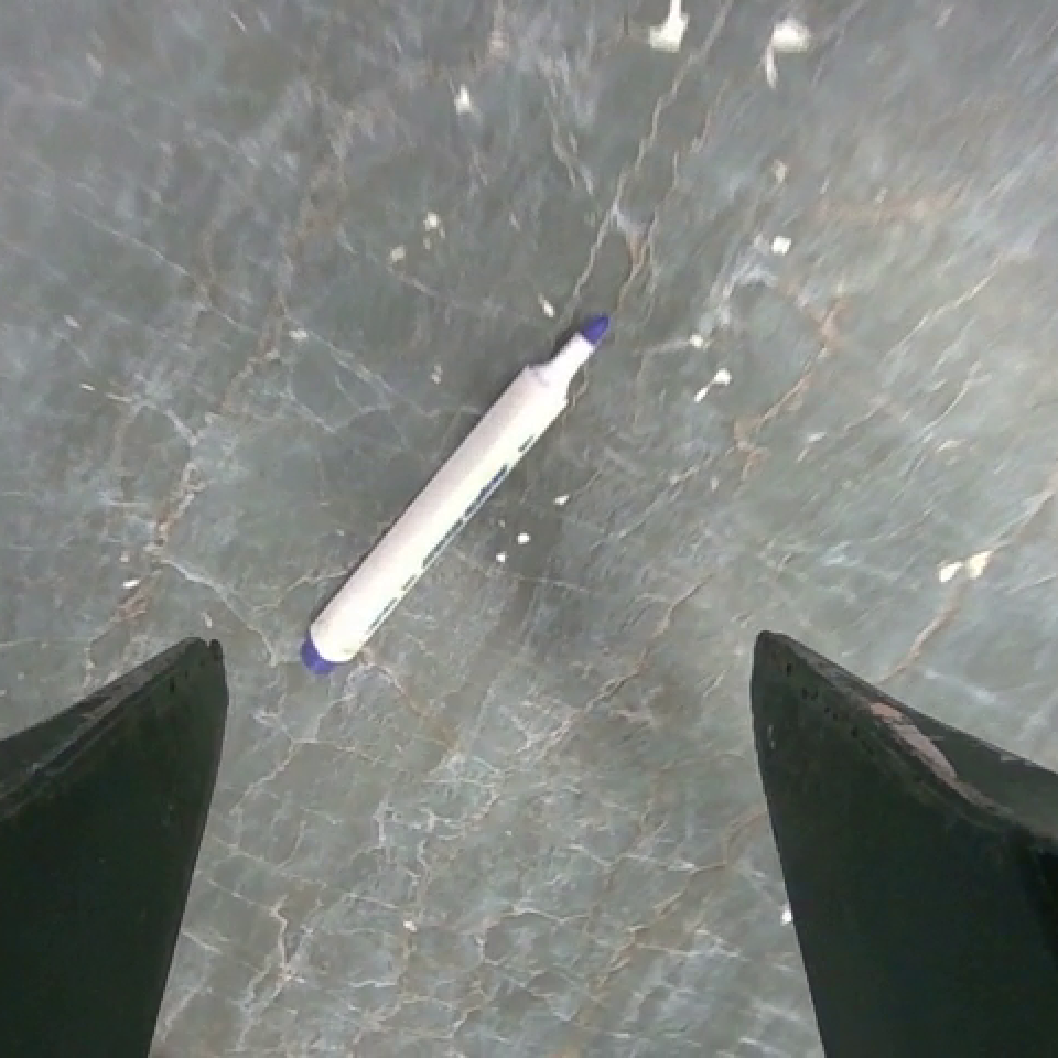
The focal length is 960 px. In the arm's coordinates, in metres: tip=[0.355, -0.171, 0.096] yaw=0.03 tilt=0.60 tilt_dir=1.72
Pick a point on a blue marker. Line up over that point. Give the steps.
Blue marker: at (532, 402)
Spot straight below the gripper: (519, 506)
Error right in the picture ≈ 0.004 m
Error up in the picture ≈ 0.026 m
Picture right, in the arm's axes = (cos(yaw), sin(yaw)) = (cos(0.03), sin(0.03)) = (1.000, 0.030)
Picture up, in the arm's axes = (-sin(yaw), cos(yaw)) = (-0.030, 1.000)
Move = error right × picture right + error up × picture up = 0.004 × (1.000, 0.030) + 0.026 × (-0.030, 1.000) = (0.003, 0.026) m
Goal = tip + move = (0.355, -0.171) + (0.003, 0.026) = (0.358, -0.145) m
Distance to move = √(0.003² + 0.026²) = 0.026 m
Lined up before moving (within 0.02 m)? 0.026 ≥ 0.02, so no
